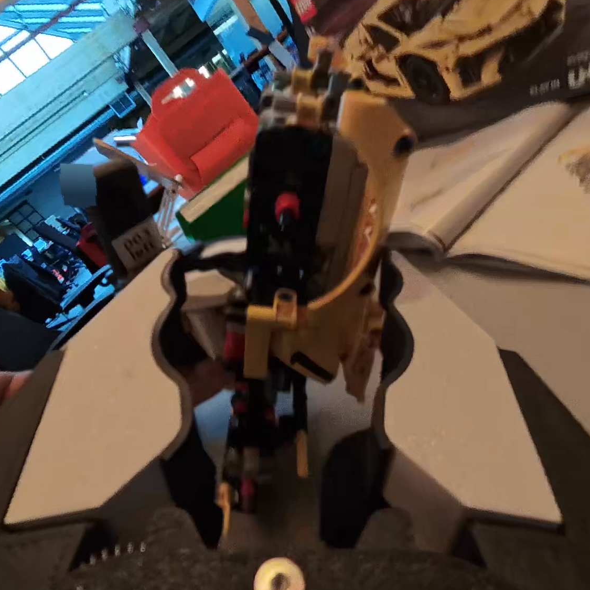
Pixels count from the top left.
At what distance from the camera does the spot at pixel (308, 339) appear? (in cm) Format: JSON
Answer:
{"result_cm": 14.3}
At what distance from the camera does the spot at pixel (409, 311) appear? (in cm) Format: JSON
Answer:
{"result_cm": 10.2}
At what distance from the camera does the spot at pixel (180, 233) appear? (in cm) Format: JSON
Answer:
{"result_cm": 117.4}
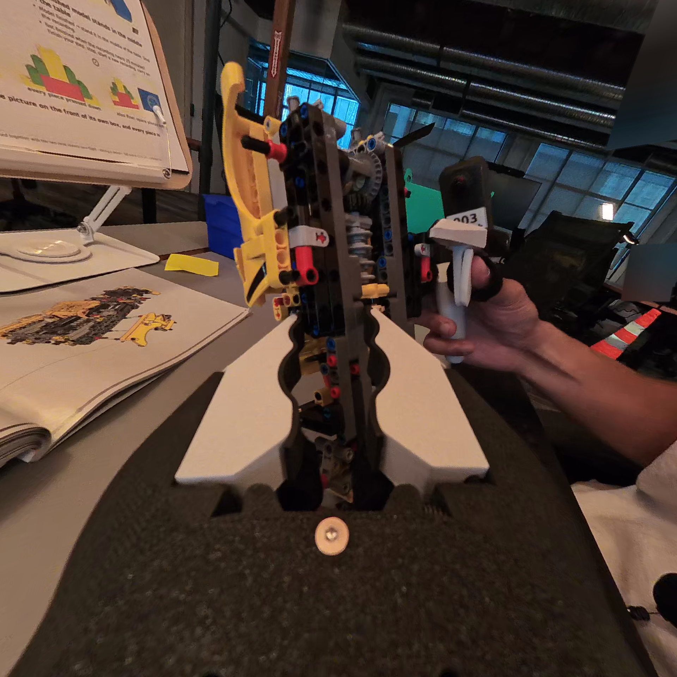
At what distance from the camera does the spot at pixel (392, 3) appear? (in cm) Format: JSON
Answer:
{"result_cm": 401.0}
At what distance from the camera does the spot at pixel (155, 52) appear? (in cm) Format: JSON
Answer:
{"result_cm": 39.1}
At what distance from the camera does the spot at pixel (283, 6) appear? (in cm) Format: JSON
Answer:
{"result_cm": 333.3}
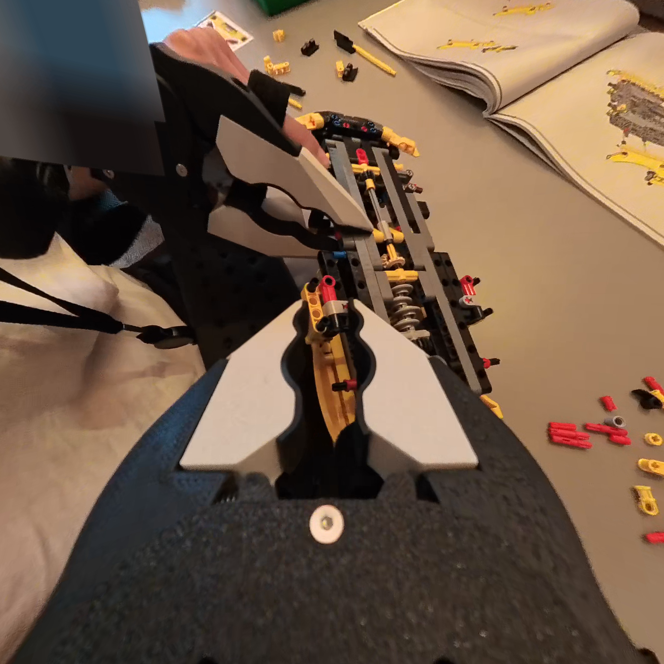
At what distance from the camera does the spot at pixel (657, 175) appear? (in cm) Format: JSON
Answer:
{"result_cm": 25.7}
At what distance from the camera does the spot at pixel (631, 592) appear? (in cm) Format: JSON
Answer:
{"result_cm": 16.7}
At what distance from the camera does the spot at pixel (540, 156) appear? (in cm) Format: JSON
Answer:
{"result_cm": 28.3}
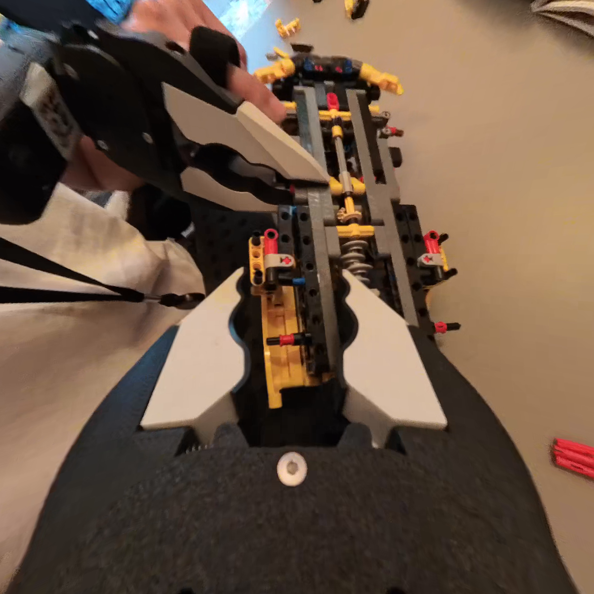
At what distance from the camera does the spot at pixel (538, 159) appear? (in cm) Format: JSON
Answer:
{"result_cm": 17.9}
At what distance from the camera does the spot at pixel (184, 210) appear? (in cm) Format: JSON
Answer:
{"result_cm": 45.8}
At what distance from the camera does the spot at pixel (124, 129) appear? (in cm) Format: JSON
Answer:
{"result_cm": 15.4}
